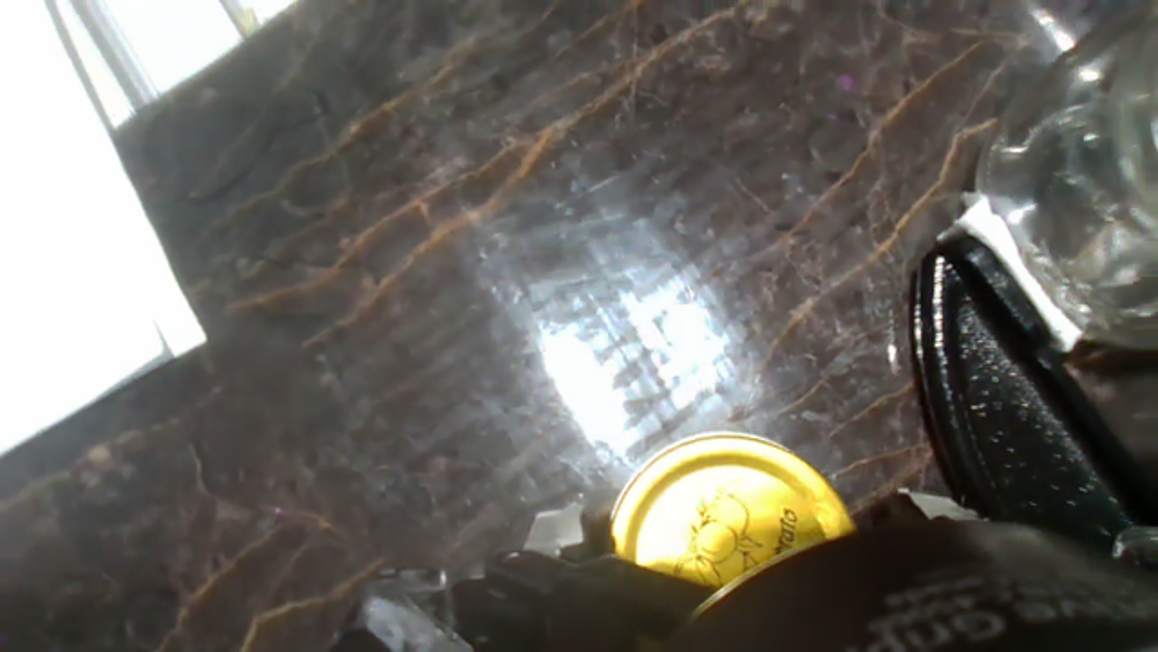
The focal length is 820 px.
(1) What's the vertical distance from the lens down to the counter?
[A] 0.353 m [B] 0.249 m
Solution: B
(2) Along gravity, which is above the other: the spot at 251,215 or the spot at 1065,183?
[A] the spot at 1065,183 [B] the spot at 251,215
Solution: A
